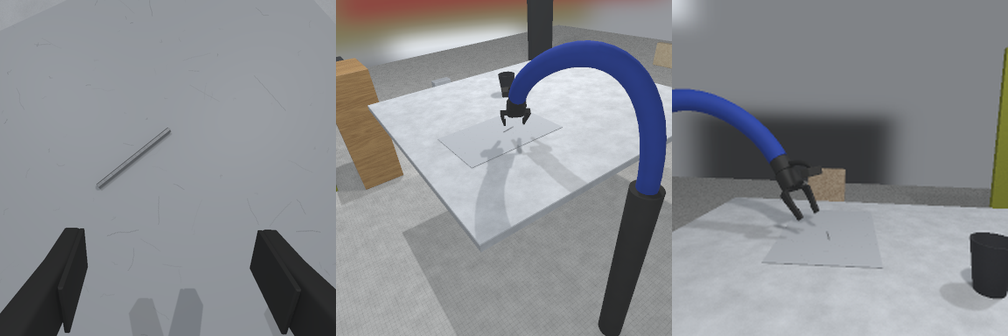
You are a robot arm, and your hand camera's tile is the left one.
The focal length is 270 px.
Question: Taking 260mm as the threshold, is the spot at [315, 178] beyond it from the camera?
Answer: no

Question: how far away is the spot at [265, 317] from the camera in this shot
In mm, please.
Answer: 145mm, roughly.

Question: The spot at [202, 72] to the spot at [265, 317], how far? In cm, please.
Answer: They're about 14.9cm apart.

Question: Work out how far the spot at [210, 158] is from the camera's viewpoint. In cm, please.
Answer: I'd say 16.5cm.

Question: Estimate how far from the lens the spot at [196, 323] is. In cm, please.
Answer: That's 14.2cm.

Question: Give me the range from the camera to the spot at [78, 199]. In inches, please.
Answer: Roughly 6.0in from the viewpoint.

